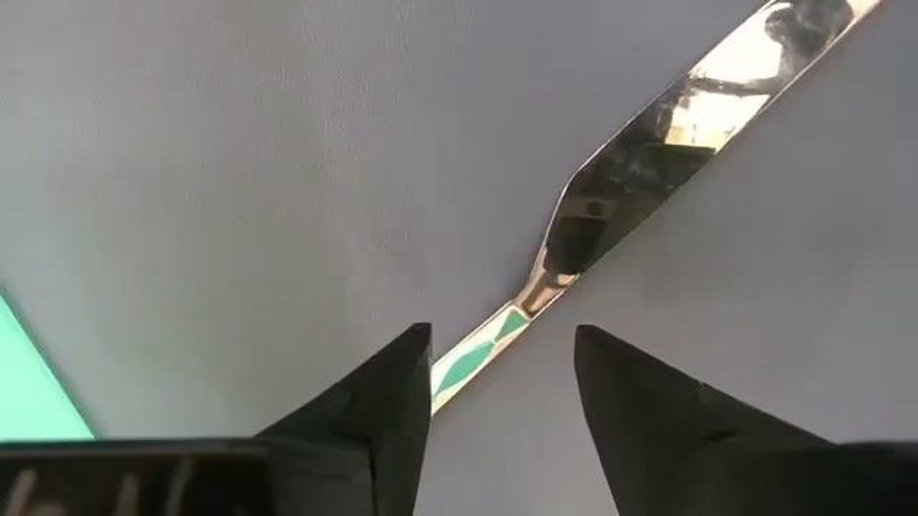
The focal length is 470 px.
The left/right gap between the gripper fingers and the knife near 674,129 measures 1.2 inches to the right.
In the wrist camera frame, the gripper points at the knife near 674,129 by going up.
